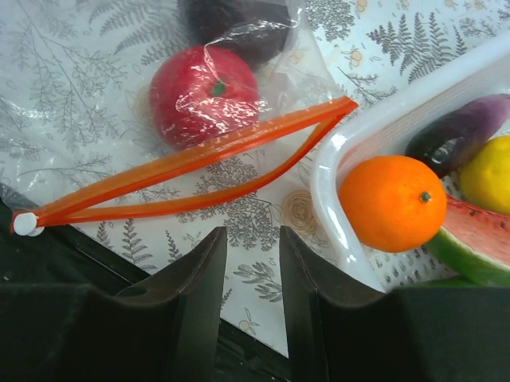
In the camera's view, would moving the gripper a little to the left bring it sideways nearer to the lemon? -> no
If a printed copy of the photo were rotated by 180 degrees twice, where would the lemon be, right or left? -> right
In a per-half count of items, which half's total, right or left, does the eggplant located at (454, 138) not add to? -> left
